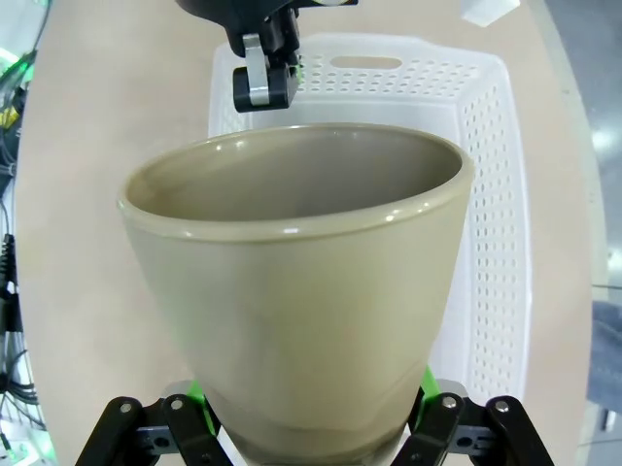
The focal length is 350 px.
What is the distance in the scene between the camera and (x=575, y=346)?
0.281 m

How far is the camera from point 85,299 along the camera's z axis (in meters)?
0.272

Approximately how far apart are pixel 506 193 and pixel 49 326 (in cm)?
41.6

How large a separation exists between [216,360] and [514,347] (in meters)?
0.225

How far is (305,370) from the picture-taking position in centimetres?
6.6

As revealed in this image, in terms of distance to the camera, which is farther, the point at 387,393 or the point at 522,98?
the point at 522,98

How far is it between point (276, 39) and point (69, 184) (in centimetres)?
24.9

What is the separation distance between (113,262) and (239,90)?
7.93 inches

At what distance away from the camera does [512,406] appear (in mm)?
84

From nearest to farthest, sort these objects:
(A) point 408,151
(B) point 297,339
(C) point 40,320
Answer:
1. (B) point 297,339
2. (A) point 408,151
3. (C) point 40,320

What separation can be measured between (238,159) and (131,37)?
0.295m

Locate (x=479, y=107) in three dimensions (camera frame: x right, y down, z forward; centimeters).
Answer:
(13.7, -11.4, 25.2)

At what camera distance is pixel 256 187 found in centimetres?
11.5

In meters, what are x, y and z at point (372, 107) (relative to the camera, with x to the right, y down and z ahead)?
(0.052, -0.119, 0.283)

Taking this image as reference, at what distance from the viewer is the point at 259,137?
0.363 ft

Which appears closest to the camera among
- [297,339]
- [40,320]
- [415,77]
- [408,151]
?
[297,339]

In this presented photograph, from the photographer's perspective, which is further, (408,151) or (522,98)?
(522,98)

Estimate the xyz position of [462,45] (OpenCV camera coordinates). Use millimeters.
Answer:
(148, -198, 287)

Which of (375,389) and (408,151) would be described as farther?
(408,151)

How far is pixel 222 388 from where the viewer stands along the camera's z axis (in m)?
0.076

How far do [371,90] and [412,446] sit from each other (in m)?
0.269

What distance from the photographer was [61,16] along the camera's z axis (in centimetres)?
27.8

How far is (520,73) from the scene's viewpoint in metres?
0.288
